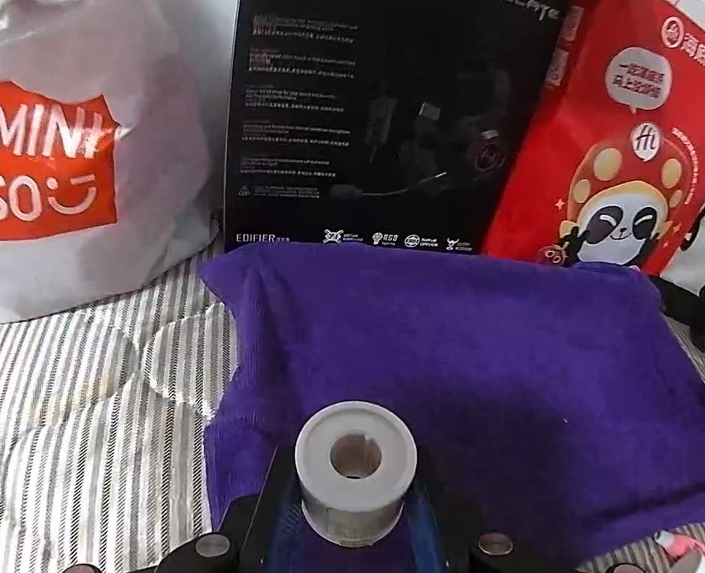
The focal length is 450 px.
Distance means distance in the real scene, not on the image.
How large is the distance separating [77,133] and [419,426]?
23.2cm

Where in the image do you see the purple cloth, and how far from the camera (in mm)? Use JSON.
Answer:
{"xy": [505, 379], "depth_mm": 275}

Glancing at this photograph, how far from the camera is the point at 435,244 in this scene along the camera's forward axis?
0.36m

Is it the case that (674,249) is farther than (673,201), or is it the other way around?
(674,249)

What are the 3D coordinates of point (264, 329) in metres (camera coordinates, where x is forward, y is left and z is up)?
(0.236, 0.047, -0.023)

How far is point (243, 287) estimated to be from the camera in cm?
25.5

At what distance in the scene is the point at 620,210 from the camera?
1.090 ft

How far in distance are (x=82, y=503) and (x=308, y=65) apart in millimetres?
271

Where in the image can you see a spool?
[356,472]

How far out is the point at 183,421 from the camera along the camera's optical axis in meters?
0.22

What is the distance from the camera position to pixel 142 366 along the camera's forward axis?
24.2cm

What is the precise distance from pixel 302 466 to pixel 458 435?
16.5 cm

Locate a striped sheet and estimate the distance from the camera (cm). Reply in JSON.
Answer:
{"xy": [51, 423], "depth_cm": 20.0}

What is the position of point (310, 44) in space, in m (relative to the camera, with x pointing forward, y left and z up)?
(0.239, 0.025, 0.146)

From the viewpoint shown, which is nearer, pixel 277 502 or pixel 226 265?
pixel 277 502

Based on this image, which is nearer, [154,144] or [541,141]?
[154,144]

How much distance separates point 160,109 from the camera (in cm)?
20.0

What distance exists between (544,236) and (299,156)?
0.20 metres

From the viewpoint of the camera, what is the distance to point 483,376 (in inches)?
10.81

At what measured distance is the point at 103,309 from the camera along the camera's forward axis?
269mm

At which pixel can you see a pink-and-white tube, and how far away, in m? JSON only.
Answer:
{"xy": [696, 551], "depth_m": 0.170}
